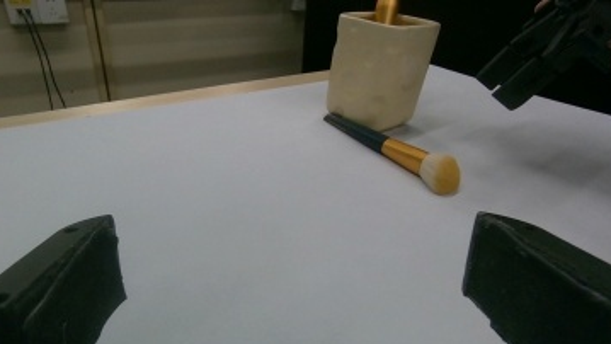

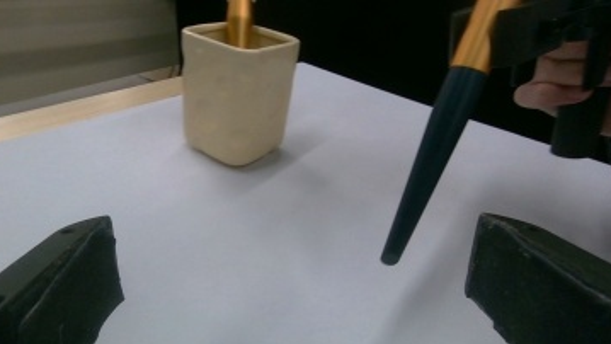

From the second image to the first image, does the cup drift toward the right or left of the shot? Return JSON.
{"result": "right"}
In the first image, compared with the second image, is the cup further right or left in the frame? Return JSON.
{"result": "right"}
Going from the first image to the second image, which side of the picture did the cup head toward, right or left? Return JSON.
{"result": "left"}
